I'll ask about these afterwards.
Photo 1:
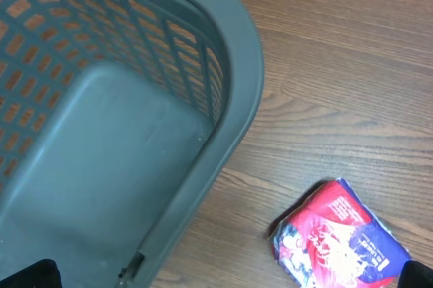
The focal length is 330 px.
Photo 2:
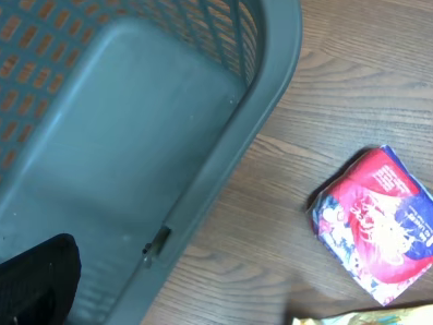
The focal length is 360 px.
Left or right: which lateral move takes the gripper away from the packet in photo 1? left
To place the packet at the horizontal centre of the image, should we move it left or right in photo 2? left
